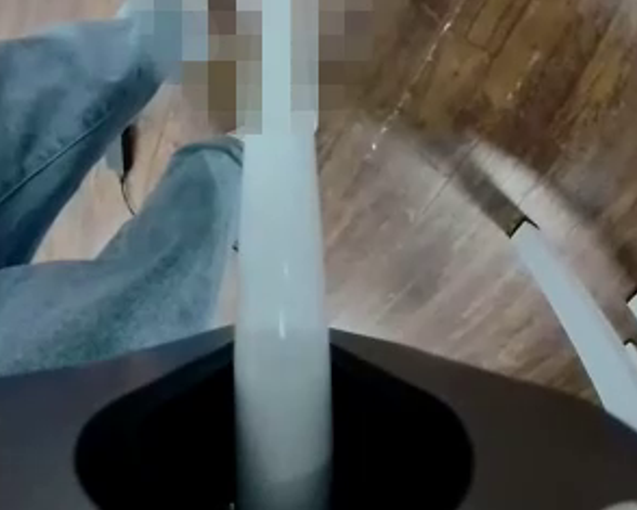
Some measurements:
Need depth of pixel (512,187) from the camera. Report lengths in m. Tell me briefly.
=> Approximately 0.615 m.
What distance is there between pixel (382,139) and pixel (566,339) in m? Tell me briefly.
=> 0.839 m or so.
Estimate how far pixel (404,259) lies from pixel (339,159) in the physical scene. Report lengths in m. Tell me briefly.
=> Around 0.281 m.
Please report the distance between the lens and pixel (59,235). Report lengths in m. Answer in a sentence.
=> The depth is 0.867 m.
Depth order question: does pixel (382,139) come after pixel (404,259) going away from the camera? Reply YES or NO.
=> NO
what's the gap in depth from pixel (339,159) to pixel (566,339)
Report lengths in m. Answer in a sentence.
=> The gap is 0.270 m.
